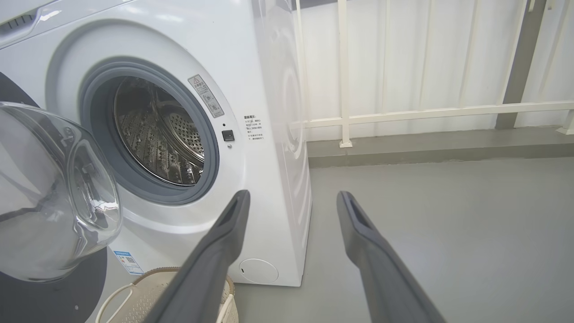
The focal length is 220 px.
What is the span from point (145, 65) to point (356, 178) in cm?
98.9

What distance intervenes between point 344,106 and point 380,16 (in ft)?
1.520

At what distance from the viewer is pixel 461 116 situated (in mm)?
1267

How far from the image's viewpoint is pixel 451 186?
95.9 centimetres

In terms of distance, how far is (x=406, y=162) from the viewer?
1195 mm

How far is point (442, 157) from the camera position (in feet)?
3.732

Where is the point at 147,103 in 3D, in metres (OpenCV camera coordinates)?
(-0.490, -0.266, 0.771)

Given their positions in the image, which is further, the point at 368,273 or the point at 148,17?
the point at 148,17

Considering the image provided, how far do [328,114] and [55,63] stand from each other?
118.8cm

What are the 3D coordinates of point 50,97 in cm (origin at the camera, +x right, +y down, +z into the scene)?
(-52.3, -18.1, 46.4)

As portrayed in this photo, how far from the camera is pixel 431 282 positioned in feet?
1.938

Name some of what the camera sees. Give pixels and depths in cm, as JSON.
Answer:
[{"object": "white railing", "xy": [406, 115], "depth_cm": 121.4}]

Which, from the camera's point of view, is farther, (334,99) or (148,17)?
(334,99)

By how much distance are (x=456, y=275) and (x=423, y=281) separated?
10.7 centimetres

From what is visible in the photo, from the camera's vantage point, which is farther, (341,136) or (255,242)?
(341,136)

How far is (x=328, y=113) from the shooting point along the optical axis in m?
1.346

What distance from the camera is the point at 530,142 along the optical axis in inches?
40.63

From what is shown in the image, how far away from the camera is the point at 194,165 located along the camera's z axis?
0.874 meters
